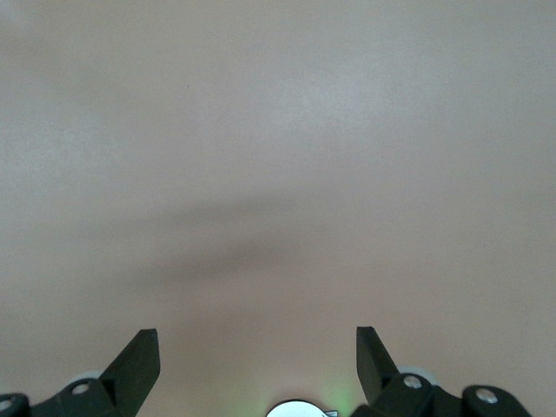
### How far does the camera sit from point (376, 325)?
0.687 m.

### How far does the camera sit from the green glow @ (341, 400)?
0.725 m.

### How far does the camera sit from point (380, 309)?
0.680 m.

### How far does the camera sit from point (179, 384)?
0.724 m.

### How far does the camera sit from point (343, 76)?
0.591 m.

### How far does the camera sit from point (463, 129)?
0.605 m.

